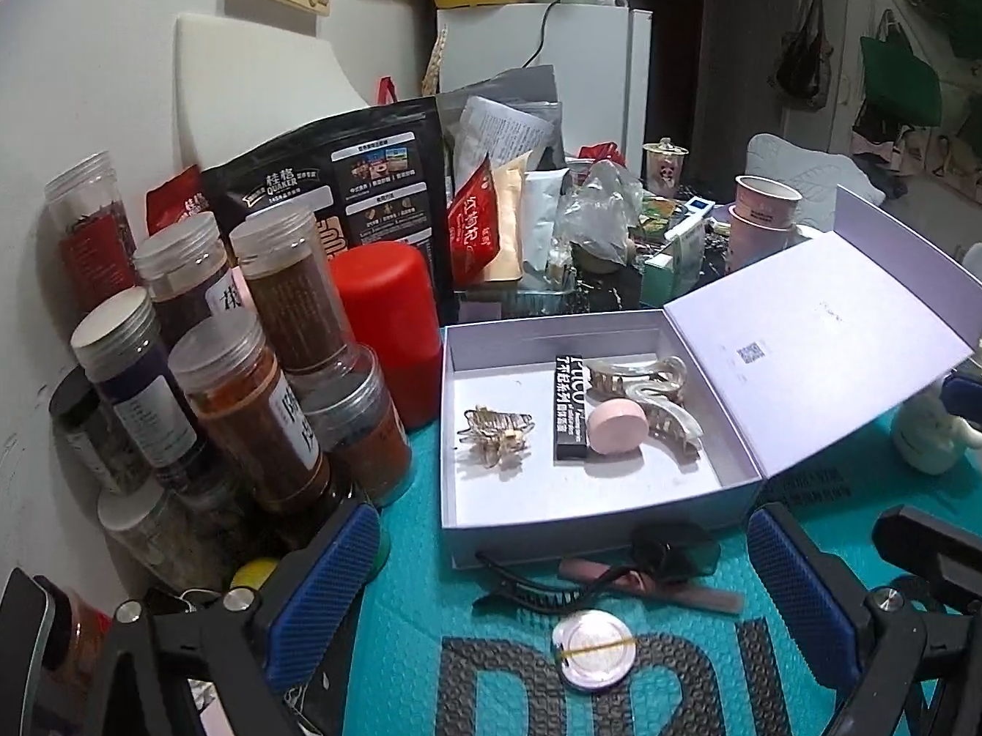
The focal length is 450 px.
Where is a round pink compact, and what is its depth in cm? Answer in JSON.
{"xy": [615, 428], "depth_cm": 35.2}
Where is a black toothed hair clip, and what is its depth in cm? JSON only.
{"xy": [552, 592], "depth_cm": 27.1}
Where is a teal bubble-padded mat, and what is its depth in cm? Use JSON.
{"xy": [414, 667], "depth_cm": 23.4}
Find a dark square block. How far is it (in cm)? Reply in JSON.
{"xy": [672, 547], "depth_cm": 25.7}
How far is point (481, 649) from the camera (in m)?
0.25
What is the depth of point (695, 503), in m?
0.29
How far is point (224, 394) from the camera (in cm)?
17.9
